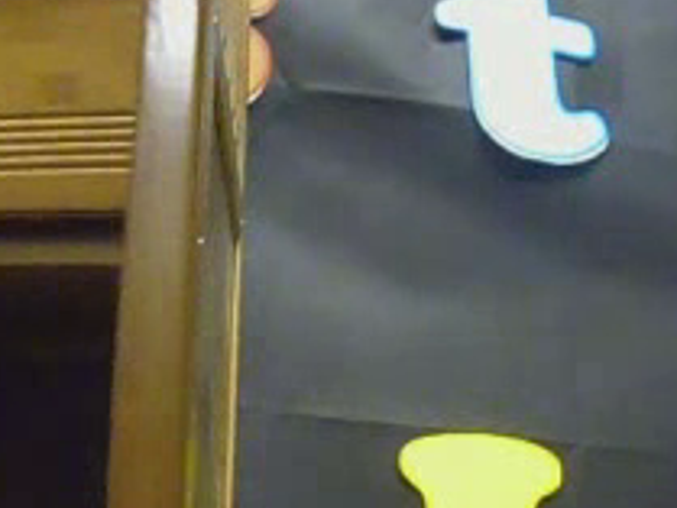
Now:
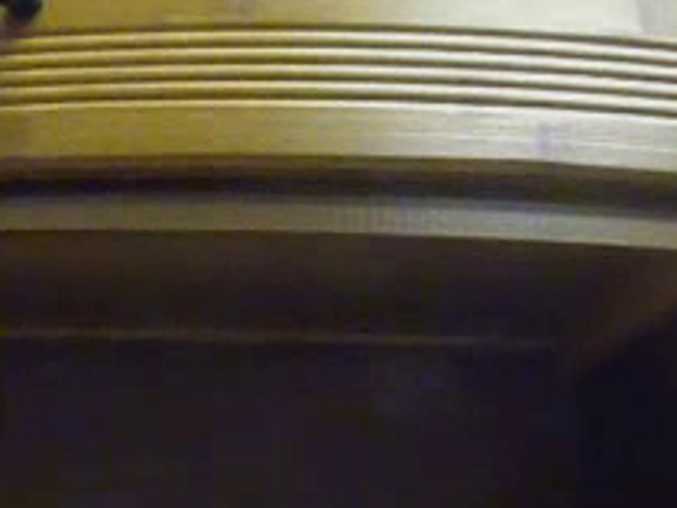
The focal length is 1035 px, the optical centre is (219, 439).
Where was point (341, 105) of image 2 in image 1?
out of view
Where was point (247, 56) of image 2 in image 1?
out of view
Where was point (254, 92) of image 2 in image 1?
out of view
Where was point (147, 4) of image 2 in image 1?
out of view
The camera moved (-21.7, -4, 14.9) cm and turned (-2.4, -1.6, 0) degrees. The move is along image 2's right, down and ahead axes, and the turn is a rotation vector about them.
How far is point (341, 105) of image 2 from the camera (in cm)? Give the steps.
Match in image 1: out of view, so can't triangulate
Depth ≈ 32.8 cm
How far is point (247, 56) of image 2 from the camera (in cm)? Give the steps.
Match in image 1: out of view, so can't triangulate
Depth ≈ 33.5 cm
